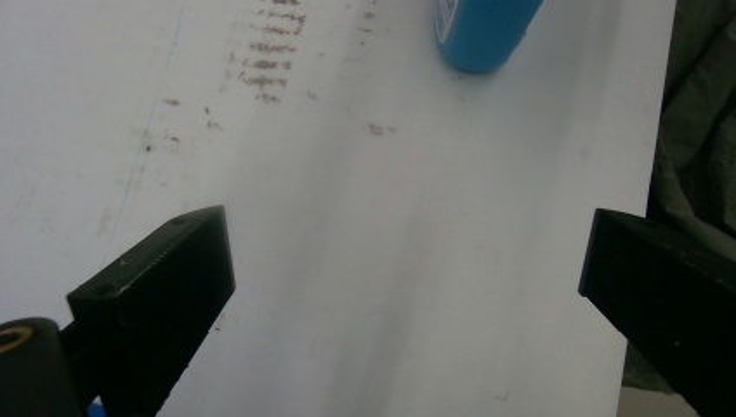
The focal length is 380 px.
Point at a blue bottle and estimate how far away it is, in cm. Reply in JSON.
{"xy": [479, 25], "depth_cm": 18.7}
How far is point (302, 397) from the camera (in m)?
0.204
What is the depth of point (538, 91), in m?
0.228
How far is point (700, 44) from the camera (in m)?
0.333
